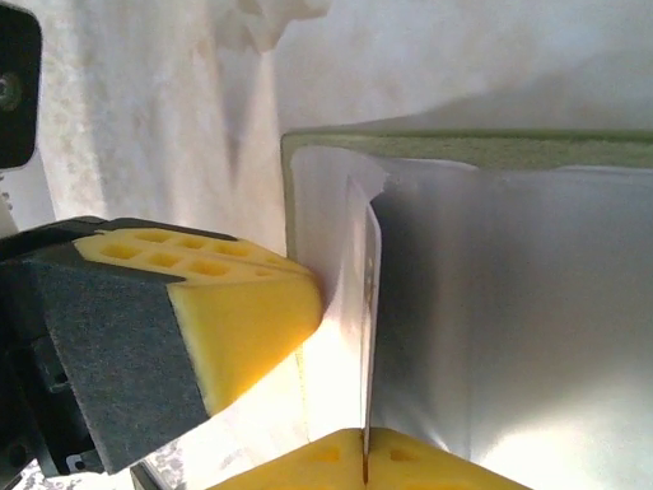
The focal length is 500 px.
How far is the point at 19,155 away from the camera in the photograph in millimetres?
150

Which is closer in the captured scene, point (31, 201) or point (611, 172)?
point (611, 172)

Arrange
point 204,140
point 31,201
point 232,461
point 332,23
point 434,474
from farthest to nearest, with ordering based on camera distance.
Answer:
1. point 31,201
2. point 232,461
3. point 204,140
4. point 332,23
5. point 434,474

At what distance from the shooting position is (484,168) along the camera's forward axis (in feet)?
0.309

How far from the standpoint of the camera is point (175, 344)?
11.8 centimetres

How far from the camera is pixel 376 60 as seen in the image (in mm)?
113

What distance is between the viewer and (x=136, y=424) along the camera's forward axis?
0.125 metres

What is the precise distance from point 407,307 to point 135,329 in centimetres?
6.4

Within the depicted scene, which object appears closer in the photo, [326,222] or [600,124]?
[600,124]

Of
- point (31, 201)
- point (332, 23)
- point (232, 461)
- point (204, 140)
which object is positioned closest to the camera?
point (332, 23)

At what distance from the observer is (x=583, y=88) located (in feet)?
0.250

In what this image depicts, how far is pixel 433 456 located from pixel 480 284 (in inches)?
1.48

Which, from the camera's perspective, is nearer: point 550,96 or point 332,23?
point 550,96

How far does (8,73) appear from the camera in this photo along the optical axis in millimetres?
140

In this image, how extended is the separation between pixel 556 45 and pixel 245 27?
105mm

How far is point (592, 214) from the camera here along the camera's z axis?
0.258 ft

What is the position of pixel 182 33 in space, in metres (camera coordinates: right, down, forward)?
(-0.054, -0.080, 0.196)

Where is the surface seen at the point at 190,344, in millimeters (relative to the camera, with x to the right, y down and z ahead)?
(-32, 23, 118)

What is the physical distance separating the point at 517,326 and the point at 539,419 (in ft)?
0.063

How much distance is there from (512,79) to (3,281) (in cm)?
12.4

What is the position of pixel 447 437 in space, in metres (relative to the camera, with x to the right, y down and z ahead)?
(0.029, 0.046, 0.116)

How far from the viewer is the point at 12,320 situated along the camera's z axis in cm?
13.0

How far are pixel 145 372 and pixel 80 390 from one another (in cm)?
1.8
